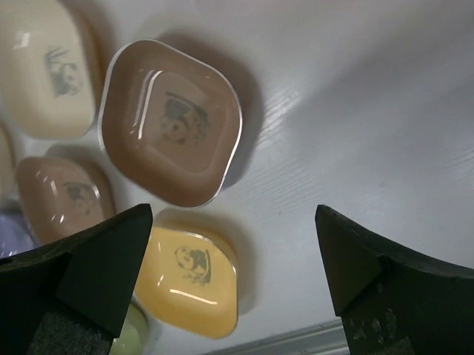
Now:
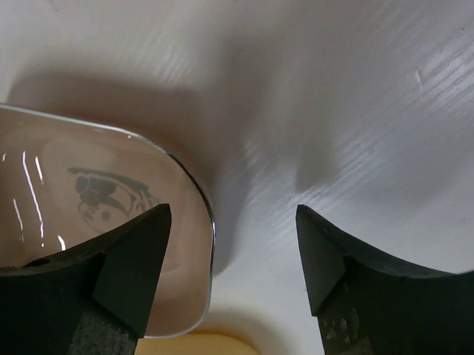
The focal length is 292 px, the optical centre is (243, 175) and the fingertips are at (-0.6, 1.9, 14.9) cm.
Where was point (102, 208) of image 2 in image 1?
[175, 122]
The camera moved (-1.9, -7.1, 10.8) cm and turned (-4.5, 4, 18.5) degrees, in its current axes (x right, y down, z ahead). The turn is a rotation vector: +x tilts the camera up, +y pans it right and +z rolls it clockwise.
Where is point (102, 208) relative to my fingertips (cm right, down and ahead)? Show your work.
Match in image 1: (175, 122)
Lens distortion: small
Corrected for the turn = (175, 122) rotated by (4.5, -4, -18.5) degrees = (135, 126)
Shift in y = 126 - 208 = -82 px
Pixels from centre = 126 - 175 = -49 px
Depth = (focal length * move down - pixels from centre * move ahead) / shift = (292 * (-7.1) - (-49) * 10.8) / (-82) = (-2073.2 - (-529.2)) / (-82) = -1544 / (-82) = 18.8 cm
Right of the camera = (x - centre x) * depth / focal length = (102 - 243) * 18.8 / 292 = -9.1 cm
Down from the camera = (y - centre y) * depth / focal length = (208 - 175) * 18.8 / 292 = 2.1 cm
From the fingertips = (right, down, depth) - fingertips = (-9.1, 2.1, 18.8) - (-0.6, 1.9, 14.9) = (-8.5, 0.2, 3.9) cm
Would the fingertips close on that exact spot? no
